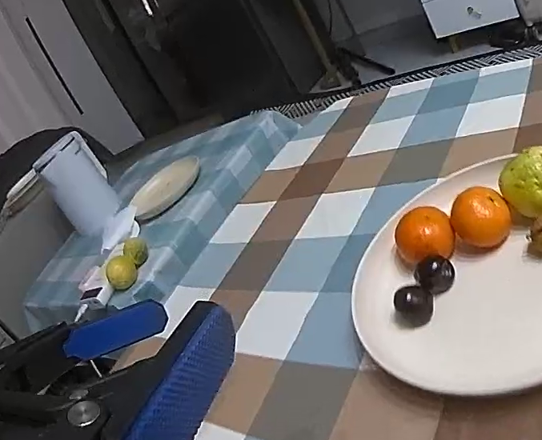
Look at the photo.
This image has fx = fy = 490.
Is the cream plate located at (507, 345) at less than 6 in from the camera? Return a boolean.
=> False
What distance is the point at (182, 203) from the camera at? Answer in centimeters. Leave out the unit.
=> 97.5
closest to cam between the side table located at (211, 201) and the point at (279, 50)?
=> side table located at (211, 201)
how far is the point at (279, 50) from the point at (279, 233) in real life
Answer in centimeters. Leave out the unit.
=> 188.2
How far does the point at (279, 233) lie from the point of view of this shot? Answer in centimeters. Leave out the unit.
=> 49.4
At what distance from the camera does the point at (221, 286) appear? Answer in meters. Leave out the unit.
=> 0.477
